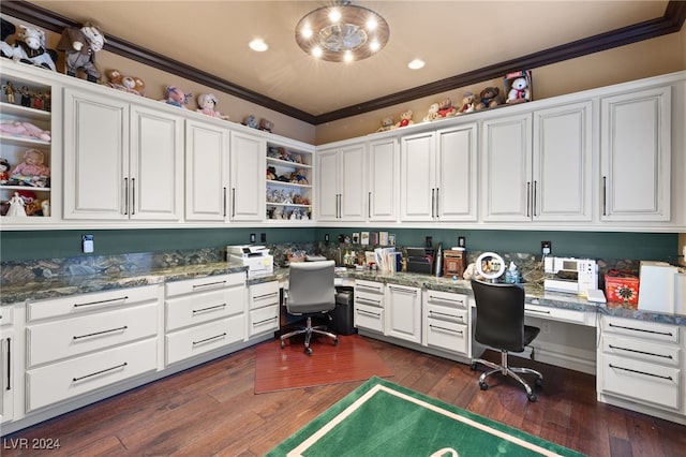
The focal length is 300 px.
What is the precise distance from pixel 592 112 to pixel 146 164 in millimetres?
3917

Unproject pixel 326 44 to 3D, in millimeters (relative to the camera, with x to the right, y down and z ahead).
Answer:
(-127, -1407, 2322)

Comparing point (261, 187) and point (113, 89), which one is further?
point (261, 187)

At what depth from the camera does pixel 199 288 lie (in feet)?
9.57

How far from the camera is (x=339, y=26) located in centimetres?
213

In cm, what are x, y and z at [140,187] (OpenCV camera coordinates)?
(-183, -37, 275)

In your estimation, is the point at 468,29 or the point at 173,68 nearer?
the point at 468,29

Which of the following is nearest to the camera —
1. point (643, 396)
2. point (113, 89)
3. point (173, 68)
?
point (643, 396)

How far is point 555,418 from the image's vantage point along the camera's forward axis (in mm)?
2166

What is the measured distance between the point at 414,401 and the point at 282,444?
1.04 meters

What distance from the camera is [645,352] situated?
7.00 feet

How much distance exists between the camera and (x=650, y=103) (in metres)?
2.33

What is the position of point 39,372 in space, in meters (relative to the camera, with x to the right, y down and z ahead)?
(-2.05, 0.97, 2.04)

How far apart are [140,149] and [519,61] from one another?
3734mm

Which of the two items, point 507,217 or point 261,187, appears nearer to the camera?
point 507,217

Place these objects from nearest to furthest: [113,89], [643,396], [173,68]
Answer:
1. [643,396]
2. [113,89]
3. [173,68]

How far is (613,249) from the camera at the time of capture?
2682mm

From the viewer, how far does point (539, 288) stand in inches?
112

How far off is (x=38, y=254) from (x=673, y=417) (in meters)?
4.89

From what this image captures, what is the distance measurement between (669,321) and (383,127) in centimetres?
327

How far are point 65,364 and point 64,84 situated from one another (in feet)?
6.82

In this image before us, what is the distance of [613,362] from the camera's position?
2.24 metres

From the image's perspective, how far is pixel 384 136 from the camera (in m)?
3.80
